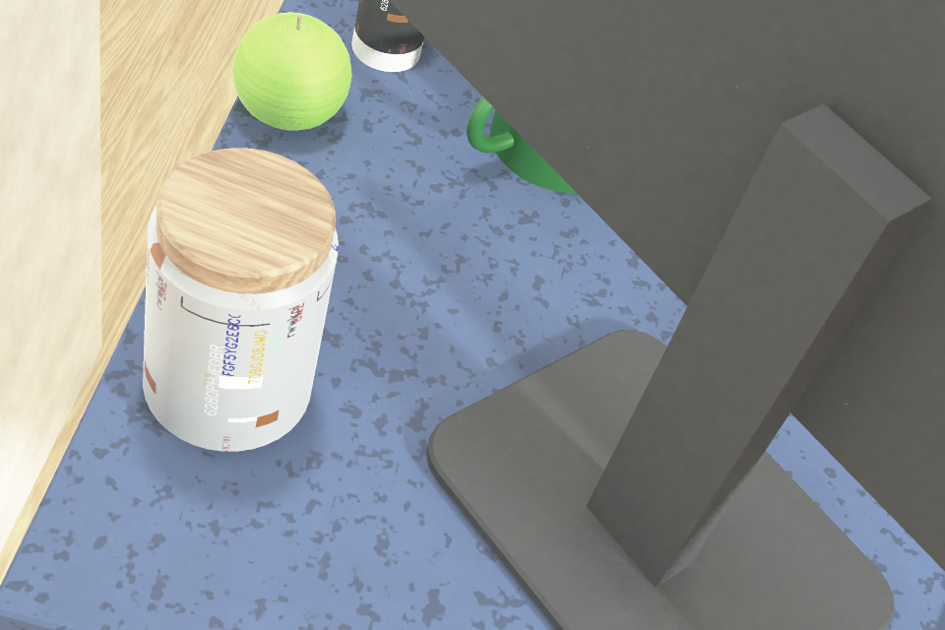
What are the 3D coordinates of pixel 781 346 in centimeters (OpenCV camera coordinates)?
(12.4, 1.3, 54.1)

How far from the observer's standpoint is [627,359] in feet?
2.52

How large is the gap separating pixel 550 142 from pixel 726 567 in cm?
23.6

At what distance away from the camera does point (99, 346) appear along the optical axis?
1.65 metres

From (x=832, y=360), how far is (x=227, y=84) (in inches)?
62.29

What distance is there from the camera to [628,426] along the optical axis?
25.35 inches

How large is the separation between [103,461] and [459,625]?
19.4 cm

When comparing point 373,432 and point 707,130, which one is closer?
point 707,130

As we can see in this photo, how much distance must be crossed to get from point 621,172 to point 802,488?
237 millimetres

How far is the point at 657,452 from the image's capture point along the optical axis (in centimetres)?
63.3

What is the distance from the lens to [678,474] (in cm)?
62.7

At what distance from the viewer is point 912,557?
734 millimetres

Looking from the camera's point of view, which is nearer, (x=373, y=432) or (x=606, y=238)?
(x=373, y=432)

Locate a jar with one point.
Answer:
(236, 296)

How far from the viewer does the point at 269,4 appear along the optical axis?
214.7 centimetres

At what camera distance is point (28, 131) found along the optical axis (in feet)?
3.84

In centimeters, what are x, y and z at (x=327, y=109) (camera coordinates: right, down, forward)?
(-8.8, -12.4, 81.9)

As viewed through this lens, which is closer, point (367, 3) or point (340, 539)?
point (340, 539)
